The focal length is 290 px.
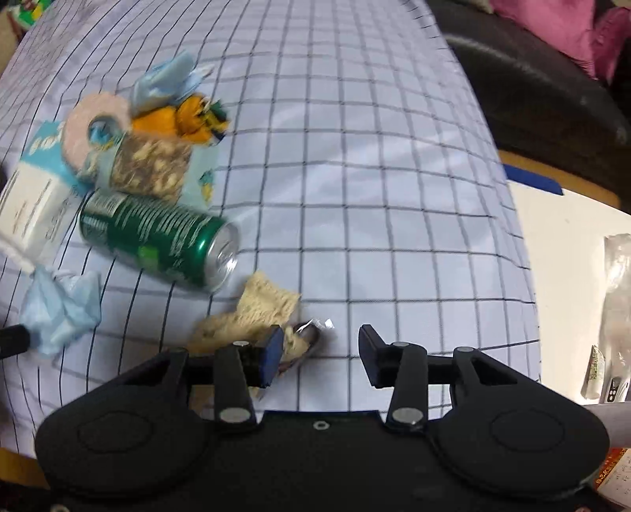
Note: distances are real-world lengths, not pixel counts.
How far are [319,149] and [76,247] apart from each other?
258 millimetres

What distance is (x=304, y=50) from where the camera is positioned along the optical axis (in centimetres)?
29.6

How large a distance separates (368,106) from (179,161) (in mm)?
191

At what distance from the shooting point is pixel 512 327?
215 mm

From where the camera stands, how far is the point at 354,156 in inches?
10.02

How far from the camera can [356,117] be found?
26.8 centimetres

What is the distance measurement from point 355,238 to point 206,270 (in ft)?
0.378

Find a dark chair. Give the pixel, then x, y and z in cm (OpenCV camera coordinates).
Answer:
[532,91], at (55.2, -44.2, 53.2)

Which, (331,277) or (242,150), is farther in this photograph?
(242,150)

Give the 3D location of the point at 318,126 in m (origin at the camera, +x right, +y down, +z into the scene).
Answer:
(-0.005, -0.127, 0.263)

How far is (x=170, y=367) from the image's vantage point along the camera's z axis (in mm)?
75

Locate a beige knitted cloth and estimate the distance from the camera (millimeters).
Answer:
(264, 311), 162 millimeters

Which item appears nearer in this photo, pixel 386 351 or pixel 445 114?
pixel 386 351

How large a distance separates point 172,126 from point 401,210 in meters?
0.217

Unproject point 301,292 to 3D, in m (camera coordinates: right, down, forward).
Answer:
(-0.016, 0.024, 0.214)

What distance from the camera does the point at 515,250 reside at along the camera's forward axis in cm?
27.4

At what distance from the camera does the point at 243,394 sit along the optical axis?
0.065 m

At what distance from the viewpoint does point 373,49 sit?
0.315m

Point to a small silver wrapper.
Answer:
(312, 335)

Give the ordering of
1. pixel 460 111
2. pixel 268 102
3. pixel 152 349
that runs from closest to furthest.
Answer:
pixel 152 349
pixel 268 102
pixel 460 111
